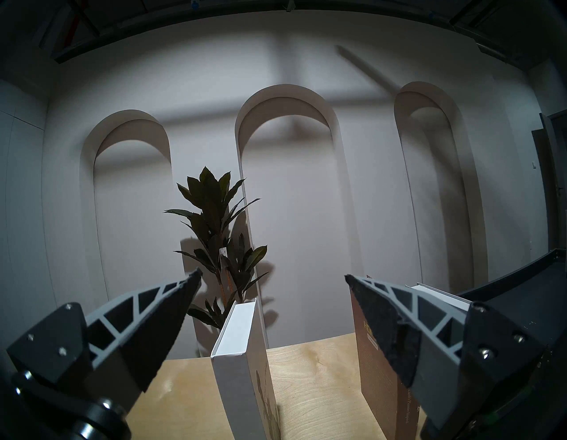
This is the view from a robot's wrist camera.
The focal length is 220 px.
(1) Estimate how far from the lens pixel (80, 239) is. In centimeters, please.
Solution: Maybe 143.0 cm.
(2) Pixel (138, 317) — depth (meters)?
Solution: About 0.072 m from the camera.
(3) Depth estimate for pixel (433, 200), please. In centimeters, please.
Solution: The depth is 182.9 cm.
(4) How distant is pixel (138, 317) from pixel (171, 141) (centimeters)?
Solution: Best guess: 171.9 cm.
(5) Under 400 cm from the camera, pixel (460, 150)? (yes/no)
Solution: yes
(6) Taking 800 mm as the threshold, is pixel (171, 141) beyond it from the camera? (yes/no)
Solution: yes
